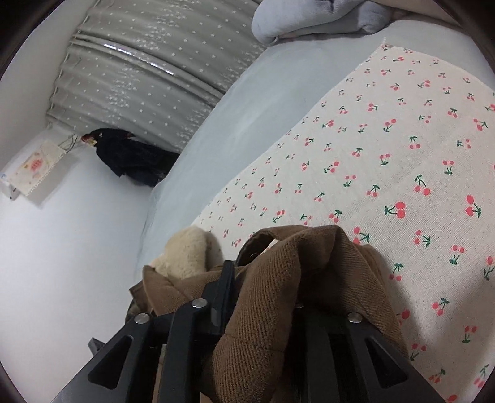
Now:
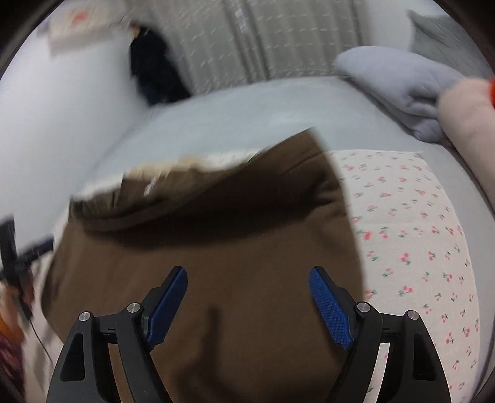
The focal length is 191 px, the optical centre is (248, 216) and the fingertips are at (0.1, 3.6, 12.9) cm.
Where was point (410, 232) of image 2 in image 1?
[456, 156]
